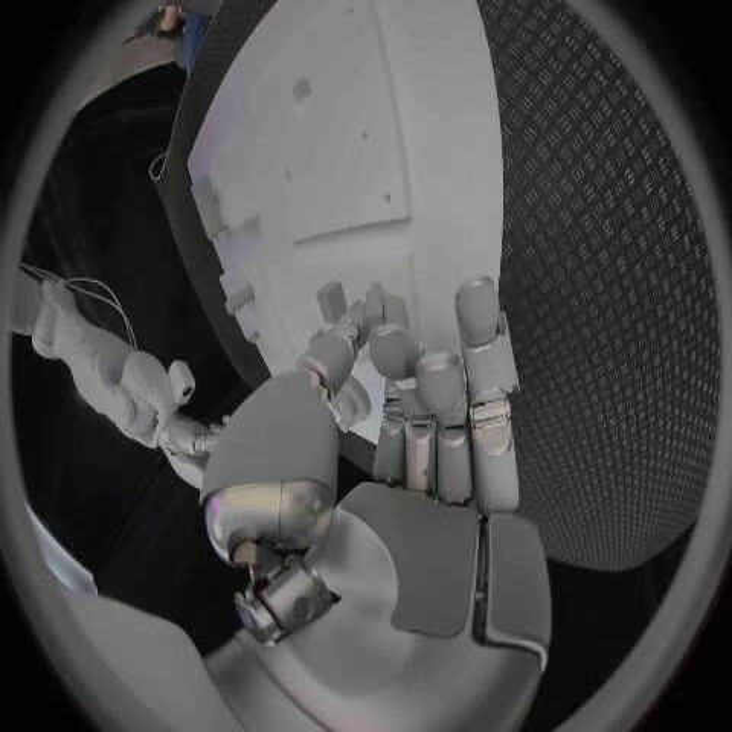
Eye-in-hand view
1. Please tell me the depth of the spot at (x=357, y=372) as seen from the camera. [inches]
8.4 inches.
2. How far is the spot at (x=539, y=420) from the spot at (x=388, y=154)? [inches]
7.1 inches.
3. Distance between the spot at (x=183, y=375) and the spot at (x=357, y=372) please
[inches]
10.8 inches.
